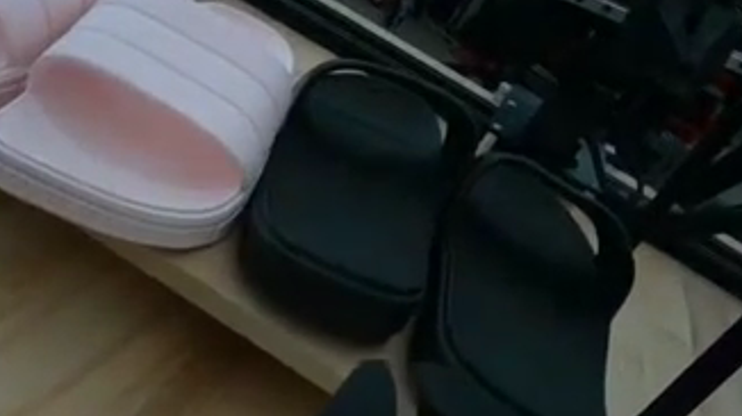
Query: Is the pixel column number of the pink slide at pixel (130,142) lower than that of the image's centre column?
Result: Yes.
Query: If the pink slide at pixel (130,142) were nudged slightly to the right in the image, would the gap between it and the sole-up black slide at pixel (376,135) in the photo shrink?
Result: Yes.
